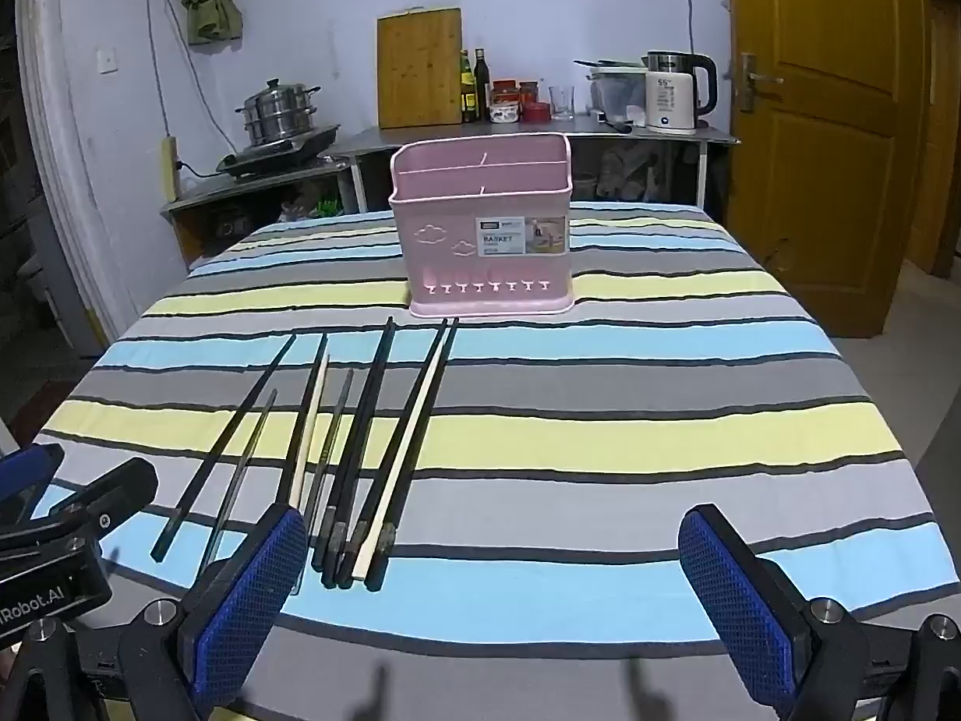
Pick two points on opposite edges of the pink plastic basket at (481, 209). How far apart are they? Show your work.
Actual size ≈ 13.7 cm
Opposite edges: (398, 228), (568, 222)
Size in the image = √((568 - 398)² + (228 - 222)²) = 170 px
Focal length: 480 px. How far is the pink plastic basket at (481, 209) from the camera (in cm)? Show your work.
Distance = focal length × actual size / size in the image = 480 × 13.7 / 170 = 38.7 cm
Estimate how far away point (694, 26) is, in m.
1.224
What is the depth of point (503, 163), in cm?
40.9
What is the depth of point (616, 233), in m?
0.526
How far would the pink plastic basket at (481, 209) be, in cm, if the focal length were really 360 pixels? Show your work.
Distance = focal length × actual size / size in the image = 360 × 13.7 / 170 = 29.0 cm
